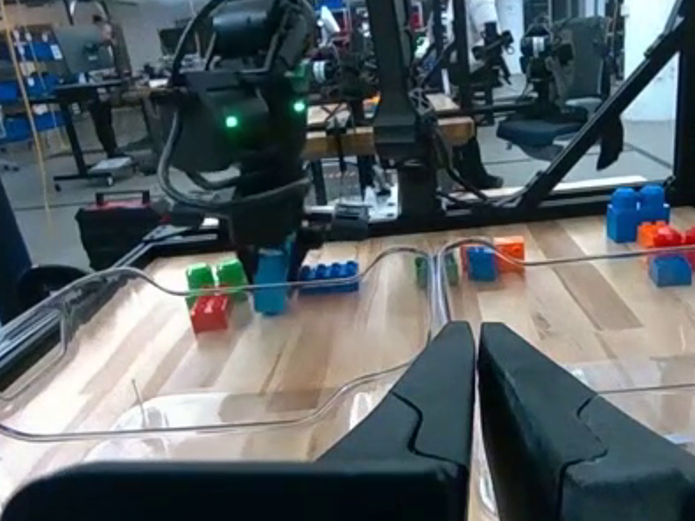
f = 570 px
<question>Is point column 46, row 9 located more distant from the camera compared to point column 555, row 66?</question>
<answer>Yes</answer>
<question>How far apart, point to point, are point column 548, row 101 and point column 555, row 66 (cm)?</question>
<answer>Around 12.6 centimetres</answer>
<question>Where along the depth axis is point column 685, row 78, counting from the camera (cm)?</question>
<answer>Around 65.2 centimetres</answer>
